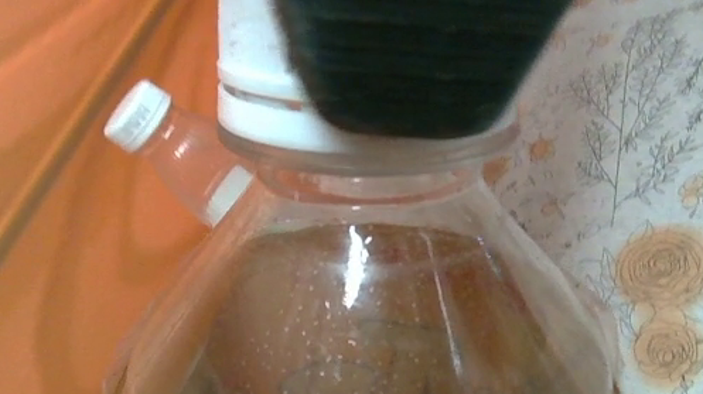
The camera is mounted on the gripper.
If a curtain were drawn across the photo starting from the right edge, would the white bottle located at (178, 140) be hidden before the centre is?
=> no
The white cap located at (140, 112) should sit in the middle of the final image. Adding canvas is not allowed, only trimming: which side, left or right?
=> right
